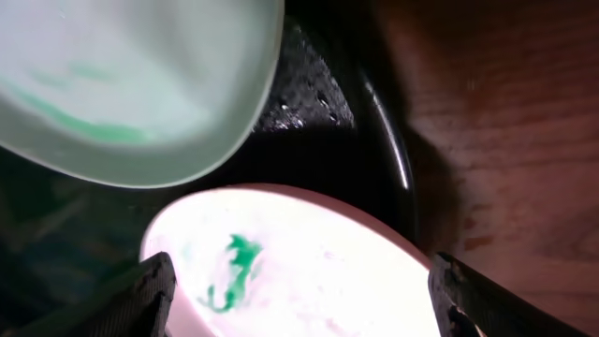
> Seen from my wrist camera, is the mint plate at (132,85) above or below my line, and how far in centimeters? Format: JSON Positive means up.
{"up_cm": 4.8}
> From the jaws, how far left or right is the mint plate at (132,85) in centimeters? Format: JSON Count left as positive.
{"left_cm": 7.4}
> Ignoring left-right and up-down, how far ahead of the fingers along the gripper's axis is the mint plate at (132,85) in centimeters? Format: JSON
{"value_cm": 6.5}
